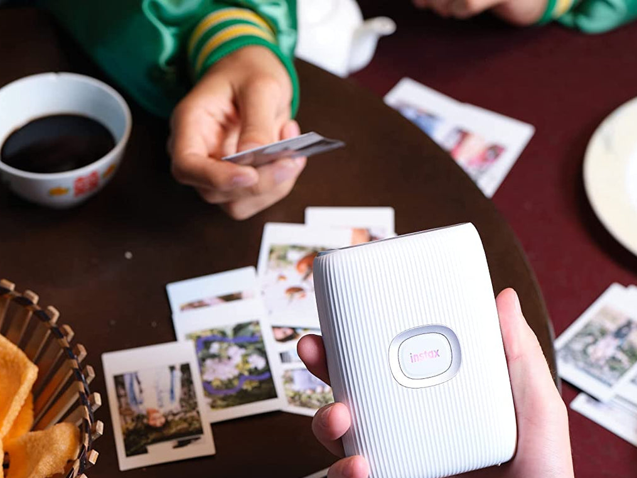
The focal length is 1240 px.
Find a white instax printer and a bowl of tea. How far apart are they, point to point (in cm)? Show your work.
White instax printer: at (417, 355), depth ~ 60.6 cm
Bowl of tea: at (53, 136), depth ~ 82.5 cm
Offset across the image ~ 26.6 cm
Depth offset = 82.5 - 60.6 = 21.9 cm
Distance = sqrt(offset across the image**2 + depth offset**2) = sqrt(26.6**2 + 21.9**2) = 34.5 cm
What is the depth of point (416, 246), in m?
0.610
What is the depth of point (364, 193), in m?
0.838
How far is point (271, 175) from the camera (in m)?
0.788
